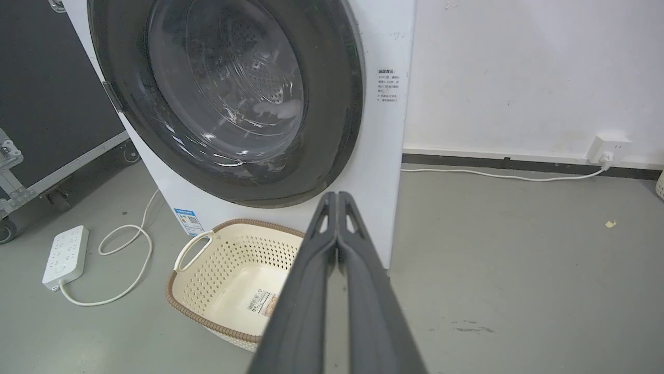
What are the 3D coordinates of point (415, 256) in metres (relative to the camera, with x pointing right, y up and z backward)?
(0.232, -0.195, -0.690)

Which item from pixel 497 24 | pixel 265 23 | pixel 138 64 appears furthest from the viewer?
pixel 497 24

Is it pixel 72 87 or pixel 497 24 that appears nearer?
pixel 497 24

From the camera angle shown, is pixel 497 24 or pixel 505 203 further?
pixel 505 203

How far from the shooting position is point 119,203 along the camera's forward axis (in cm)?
99.9

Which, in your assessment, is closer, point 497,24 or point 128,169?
point 497,24

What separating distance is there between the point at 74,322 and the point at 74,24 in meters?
0.689

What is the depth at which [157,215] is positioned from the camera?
3.003ft

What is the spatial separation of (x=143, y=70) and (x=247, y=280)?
521 millimetres

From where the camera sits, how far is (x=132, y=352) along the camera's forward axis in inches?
21.27

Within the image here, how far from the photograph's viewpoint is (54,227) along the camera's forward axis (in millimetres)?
907

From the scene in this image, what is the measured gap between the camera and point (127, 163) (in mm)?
1229

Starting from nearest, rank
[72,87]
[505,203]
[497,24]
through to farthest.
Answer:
[497,24] → [505,203] → [72,87]

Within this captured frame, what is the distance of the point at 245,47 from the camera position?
16.77 inches

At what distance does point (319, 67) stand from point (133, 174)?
48.77 inches

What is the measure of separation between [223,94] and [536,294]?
820 mm

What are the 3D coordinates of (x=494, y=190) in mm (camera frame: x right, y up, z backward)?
(566, -21, -867)

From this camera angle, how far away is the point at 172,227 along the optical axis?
85.2 centimetres

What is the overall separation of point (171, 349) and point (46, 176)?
83.9cm

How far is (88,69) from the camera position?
0.952 metres

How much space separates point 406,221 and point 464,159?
0.381 m

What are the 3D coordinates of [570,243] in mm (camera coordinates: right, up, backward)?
(659, -161, -669)

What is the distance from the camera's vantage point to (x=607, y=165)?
80.5 cm
